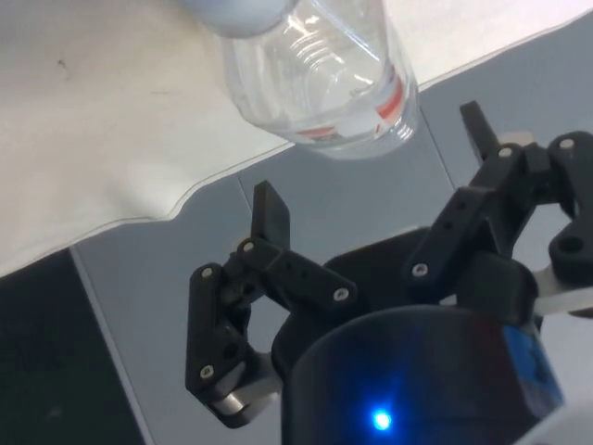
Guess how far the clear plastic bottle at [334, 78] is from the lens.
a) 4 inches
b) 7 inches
b) 7 inches
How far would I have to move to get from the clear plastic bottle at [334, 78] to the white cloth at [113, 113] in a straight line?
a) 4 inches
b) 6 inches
b) 6 inches
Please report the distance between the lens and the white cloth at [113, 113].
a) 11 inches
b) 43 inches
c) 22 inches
a) 11 inches
